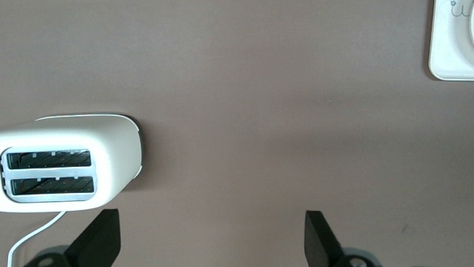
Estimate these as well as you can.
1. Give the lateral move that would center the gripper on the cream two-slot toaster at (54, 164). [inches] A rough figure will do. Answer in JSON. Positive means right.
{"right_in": -11}
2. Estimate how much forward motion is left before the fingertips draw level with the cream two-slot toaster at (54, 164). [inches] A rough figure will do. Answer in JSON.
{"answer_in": 14}
